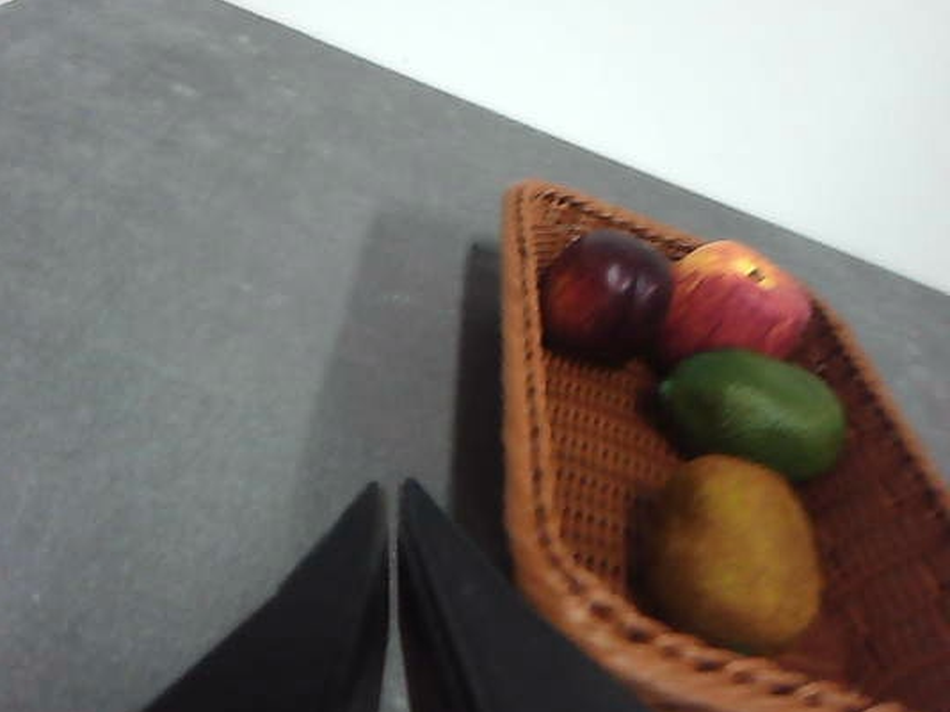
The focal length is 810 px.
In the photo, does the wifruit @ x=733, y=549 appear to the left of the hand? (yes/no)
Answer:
no
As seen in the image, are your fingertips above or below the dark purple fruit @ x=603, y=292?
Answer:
below
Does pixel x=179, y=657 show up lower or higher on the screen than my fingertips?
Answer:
lower
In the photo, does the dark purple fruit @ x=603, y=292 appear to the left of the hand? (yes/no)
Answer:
no
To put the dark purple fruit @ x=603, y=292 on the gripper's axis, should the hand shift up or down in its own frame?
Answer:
down
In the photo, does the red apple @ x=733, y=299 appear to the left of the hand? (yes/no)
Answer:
no
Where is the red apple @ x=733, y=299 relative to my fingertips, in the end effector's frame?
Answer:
6.3 inches right, 2.3 inches down and 10.1 inches forward
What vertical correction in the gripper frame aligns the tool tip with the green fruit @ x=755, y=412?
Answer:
3.5 inches down
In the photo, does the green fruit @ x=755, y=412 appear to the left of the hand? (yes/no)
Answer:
no
